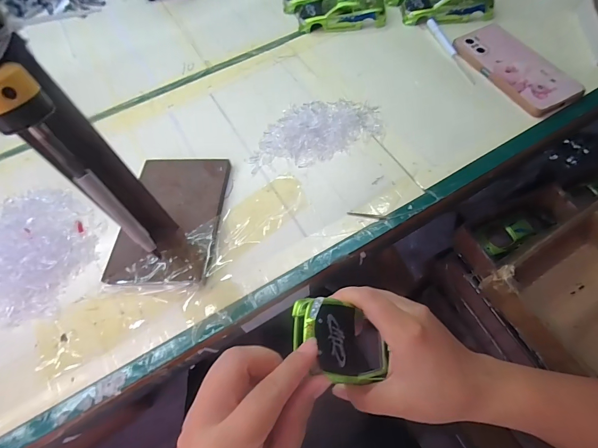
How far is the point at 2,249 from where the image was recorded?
0.36m

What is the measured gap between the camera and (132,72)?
0.49 meters

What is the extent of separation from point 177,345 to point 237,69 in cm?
36.3

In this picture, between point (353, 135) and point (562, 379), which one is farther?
point (353, 135)

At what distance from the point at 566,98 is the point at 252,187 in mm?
385

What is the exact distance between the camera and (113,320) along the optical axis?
12.91 inches

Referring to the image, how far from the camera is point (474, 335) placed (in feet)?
1.60

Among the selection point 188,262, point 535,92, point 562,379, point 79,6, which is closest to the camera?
point 562,379

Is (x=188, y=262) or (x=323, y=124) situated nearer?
(x=188, y=262)

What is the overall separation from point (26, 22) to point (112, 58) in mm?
165

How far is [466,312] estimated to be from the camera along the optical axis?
48.2 cm

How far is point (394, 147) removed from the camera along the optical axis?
1.266ft

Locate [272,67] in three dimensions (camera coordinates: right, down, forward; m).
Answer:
(-0.034, -0.216, 0.470)

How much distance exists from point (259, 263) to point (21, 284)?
23.0cm

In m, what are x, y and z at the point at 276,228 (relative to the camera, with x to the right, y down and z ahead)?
(-0.023, 0.005, 0.355)

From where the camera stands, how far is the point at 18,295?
1.116ft

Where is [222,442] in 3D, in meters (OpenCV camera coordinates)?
(-0.035, 0.101, 0.158)

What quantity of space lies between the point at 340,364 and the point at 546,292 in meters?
0.30

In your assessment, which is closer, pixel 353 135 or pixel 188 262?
pixel 188 262

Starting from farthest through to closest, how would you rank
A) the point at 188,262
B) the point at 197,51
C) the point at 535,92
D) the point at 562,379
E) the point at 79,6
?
the point at 79,6, the point at 197,51, the point at 535,92, the point at 188,262, the point at 562,379

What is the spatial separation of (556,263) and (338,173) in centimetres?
27.9

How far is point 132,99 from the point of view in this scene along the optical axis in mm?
460

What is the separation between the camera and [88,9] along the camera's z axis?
22.73 inches
